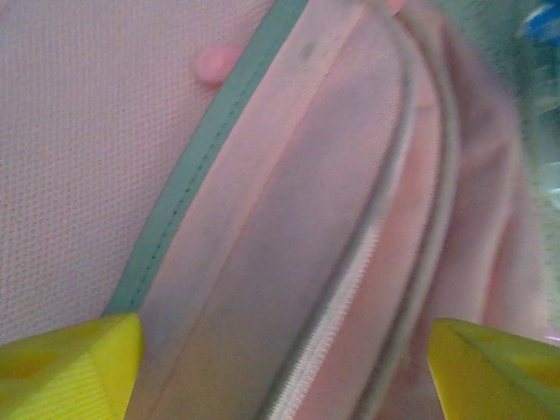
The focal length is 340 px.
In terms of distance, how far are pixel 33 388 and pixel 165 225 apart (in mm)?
54

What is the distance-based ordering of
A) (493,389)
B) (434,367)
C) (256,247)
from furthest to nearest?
(256,247) → (434,367) → (493,389)

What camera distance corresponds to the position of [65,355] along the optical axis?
0.224 feet

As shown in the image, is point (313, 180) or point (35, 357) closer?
point (35, 357)

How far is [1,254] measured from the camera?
0.100 metres

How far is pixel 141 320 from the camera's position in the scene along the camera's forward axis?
100mm

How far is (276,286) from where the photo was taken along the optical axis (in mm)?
108

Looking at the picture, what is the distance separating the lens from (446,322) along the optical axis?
8.5 cm

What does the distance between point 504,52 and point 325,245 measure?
0.179m

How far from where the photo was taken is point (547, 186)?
187 mm

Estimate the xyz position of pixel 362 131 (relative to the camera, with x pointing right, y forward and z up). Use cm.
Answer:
(3.0, 12.2, 2.8)

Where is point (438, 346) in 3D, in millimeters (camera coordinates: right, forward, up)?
(41, 88, -35)

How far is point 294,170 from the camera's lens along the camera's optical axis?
0.386 feet

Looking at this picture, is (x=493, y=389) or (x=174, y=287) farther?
(x=174, y=287)

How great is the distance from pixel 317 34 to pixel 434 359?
11.4 cm

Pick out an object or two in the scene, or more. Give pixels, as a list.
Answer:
- pale zip [338, 302]

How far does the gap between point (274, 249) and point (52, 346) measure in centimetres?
6.3

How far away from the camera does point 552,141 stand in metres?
0.185
